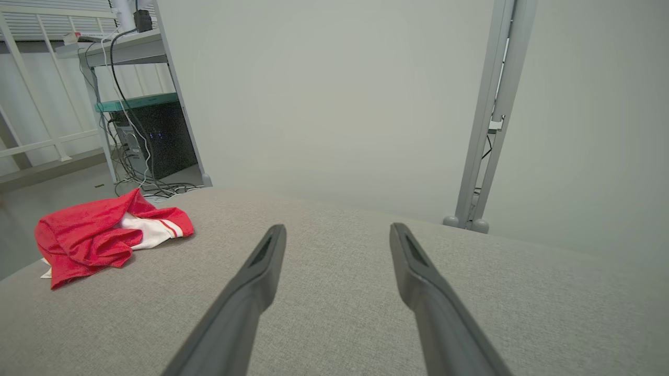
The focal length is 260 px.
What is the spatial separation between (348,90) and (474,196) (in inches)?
16.75

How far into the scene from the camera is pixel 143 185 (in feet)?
5.63

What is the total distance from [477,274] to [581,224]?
0.47 m

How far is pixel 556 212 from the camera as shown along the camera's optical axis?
0.58 m

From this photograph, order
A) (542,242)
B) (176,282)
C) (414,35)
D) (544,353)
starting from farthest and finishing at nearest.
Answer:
(542,242), (414,35), (176,282), (544,353)

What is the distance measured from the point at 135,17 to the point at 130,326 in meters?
1.40

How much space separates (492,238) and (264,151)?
0.74 metres

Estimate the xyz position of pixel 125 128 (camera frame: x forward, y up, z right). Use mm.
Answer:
(1607, 514, -1324)

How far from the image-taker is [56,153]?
6.878 feet

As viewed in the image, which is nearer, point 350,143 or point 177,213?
point 177,213

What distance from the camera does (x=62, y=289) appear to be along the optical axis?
32.6 cm

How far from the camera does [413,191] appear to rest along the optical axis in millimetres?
714

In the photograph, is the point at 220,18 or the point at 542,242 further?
the point at 220,18

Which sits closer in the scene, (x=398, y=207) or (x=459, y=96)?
(x=459, y=96)

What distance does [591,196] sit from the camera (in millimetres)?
534

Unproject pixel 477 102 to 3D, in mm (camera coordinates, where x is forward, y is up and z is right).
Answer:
(557, 233, 313)

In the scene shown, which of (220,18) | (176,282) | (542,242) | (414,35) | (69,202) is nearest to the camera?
(176,282)

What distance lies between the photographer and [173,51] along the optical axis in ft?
2.87

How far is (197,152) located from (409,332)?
109.0cm

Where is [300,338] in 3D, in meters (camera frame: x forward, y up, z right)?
(0.244, -0.123, -0.032)

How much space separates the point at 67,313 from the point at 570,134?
0.87 metres

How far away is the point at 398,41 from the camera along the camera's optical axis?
574 millimetres

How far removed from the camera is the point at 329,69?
67.2 centimetres
